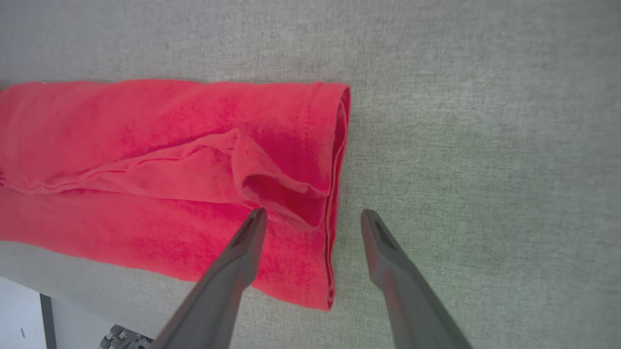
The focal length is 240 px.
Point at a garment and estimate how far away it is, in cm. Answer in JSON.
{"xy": [145, 159], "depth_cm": 13.4}
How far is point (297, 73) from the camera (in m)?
0.127
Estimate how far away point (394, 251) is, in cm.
8.1
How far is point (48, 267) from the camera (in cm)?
22.6
